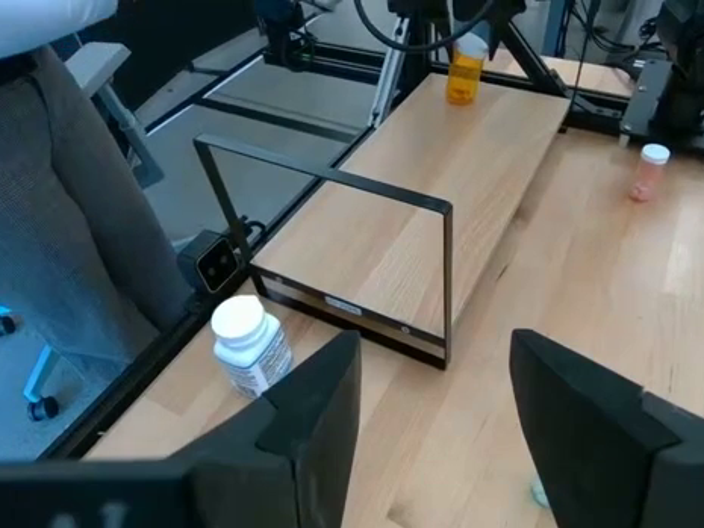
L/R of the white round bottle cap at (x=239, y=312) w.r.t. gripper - Left
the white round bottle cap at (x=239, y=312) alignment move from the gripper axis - Left by 0.130m / down by 0.104m
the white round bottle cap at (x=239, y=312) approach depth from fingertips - 0.237m
